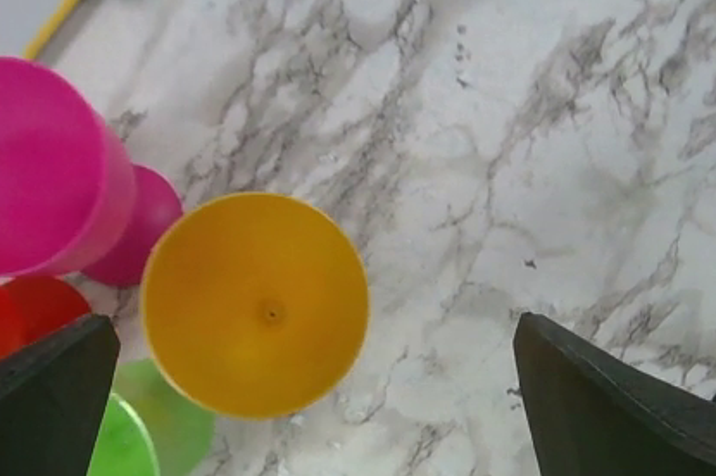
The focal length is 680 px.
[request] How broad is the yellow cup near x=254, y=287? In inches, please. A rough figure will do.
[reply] 3 inches
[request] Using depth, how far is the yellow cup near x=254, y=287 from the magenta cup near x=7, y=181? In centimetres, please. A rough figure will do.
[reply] 12 centimetres
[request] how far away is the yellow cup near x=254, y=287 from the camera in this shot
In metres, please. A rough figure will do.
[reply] 0.33 metres
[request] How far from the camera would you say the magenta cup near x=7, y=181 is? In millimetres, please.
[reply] 306 millimetres
